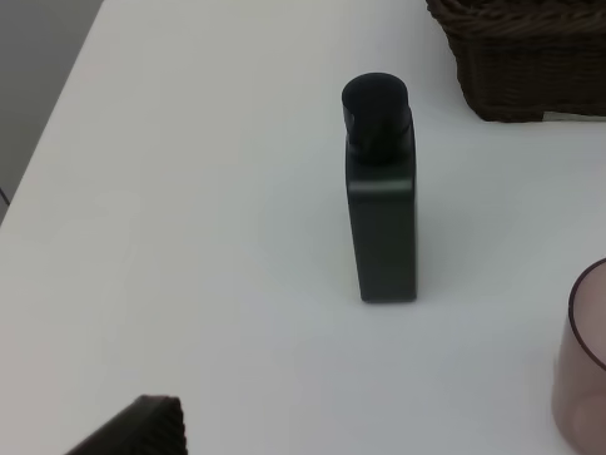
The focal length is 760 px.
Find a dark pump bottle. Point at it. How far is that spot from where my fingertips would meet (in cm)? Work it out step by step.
Where the fingertips would meet: at (428, 414), depth ≈ 12.4 cm
Dark pump bottle: at (380, 148), depth ≈ 34.8 cm
Ahead = object depth − fingertip depth = 34.8 − 12.4 = 22.4 cm
Right of the fingertips ≈ -1.6 cm
Down from the fingertips ≈ -6.7 cm
Distance = √(ahead² + right² + down²) = √(22.4² + (-1.6)² + (-6.7)²) = 23.4 cm
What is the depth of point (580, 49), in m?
0.466
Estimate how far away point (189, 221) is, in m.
0.480
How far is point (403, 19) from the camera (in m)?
0.612
